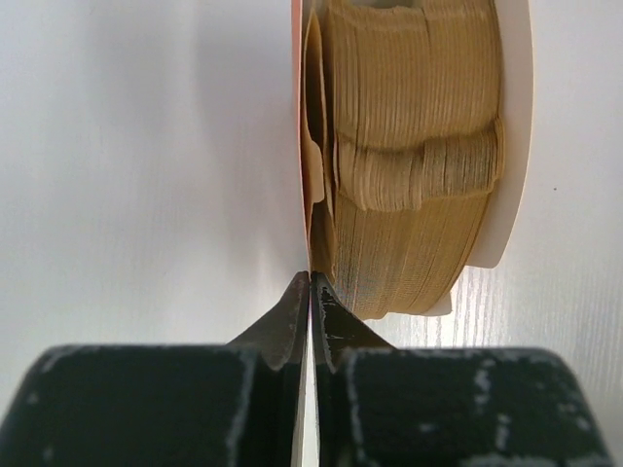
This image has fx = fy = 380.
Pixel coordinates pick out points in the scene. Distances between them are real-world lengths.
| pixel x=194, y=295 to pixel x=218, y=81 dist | 12.3 centimetres |
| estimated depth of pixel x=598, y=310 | 22.6 centimetres |
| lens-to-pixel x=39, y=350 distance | 21.9 centimetres |
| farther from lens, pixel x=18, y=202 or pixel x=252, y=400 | Pixel x=18, y=202 |
